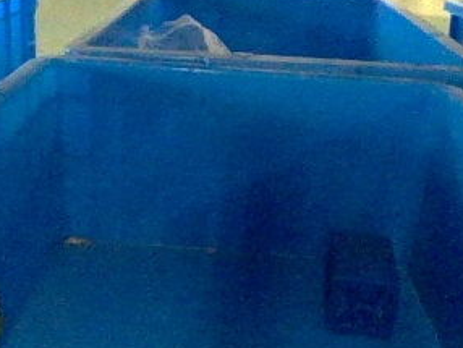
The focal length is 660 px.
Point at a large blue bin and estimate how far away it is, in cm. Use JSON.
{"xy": [293, 44], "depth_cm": 95.8}
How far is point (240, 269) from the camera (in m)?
0.517
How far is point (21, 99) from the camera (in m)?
0.431
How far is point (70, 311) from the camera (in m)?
0.462
